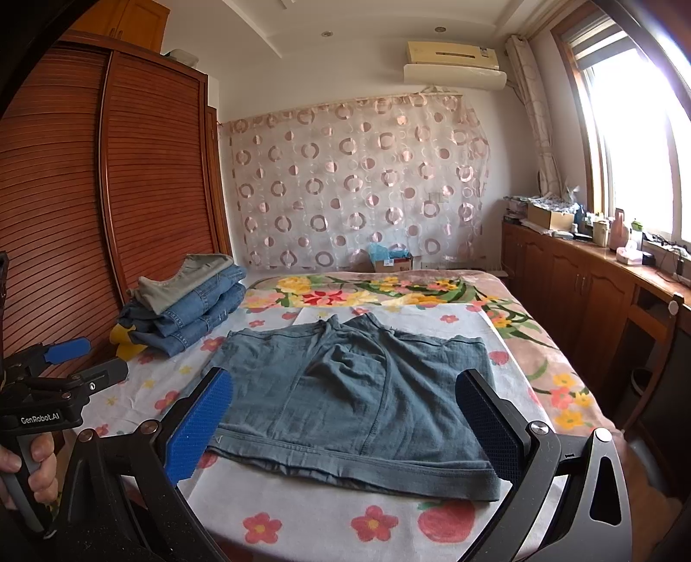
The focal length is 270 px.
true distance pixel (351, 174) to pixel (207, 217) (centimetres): 122
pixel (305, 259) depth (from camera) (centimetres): 228
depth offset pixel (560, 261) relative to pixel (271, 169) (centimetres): -84
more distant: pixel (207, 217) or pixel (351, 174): pixel (351, 174)
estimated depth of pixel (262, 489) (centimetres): 12
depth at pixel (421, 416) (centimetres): 16
